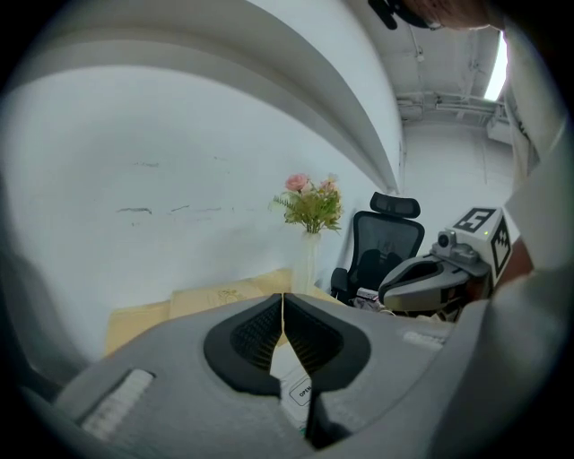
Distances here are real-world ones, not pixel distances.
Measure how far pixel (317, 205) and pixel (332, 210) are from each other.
3.6 cm
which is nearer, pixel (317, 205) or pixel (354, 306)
pixel (317, 205)
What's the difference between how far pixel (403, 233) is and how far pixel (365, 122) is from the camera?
24.2 cm
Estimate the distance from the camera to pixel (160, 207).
23.9 cm
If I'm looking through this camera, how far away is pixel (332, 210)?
28.1 cm
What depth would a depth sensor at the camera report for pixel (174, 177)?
24.4 cm
